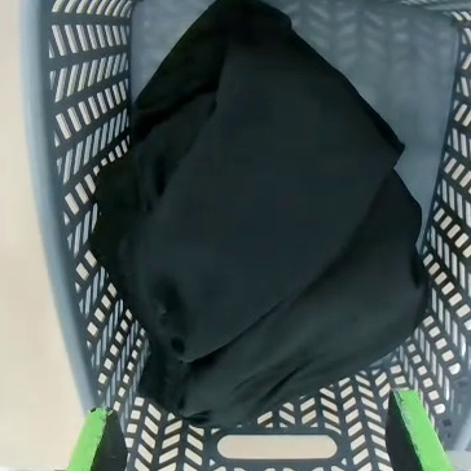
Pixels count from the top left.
From the image, the width of the uppermost black garment at pixel [237, 202] is estimated at 6 inches.
Looking through the camera, the uppermost black garment at pixel [237, 202] is about 7 inches away.
